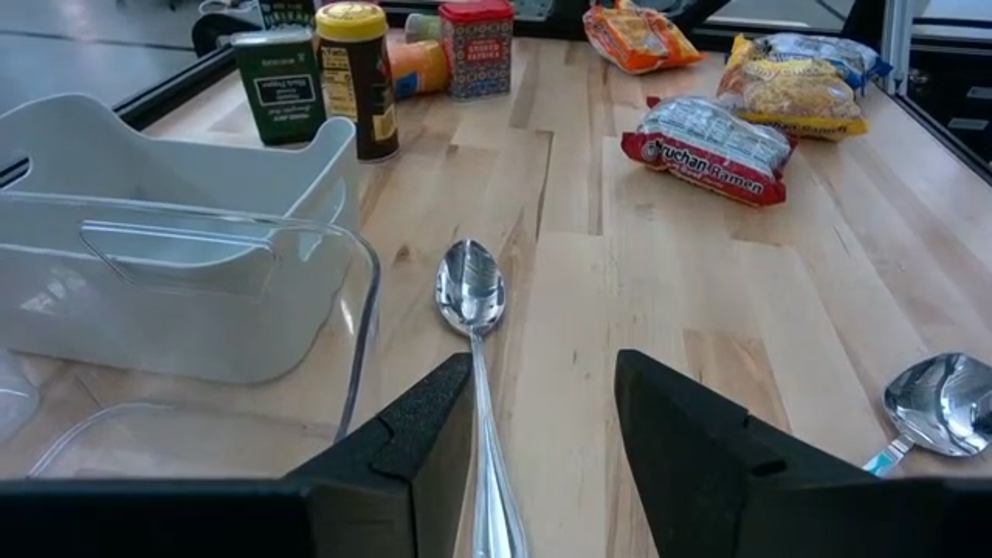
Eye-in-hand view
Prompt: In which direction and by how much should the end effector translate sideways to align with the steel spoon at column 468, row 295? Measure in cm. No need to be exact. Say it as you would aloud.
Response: Three centimetres left

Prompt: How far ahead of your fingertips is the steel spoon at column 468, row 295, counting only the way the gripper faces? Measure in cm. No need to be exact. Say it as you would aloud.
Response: Sixteen centimetres

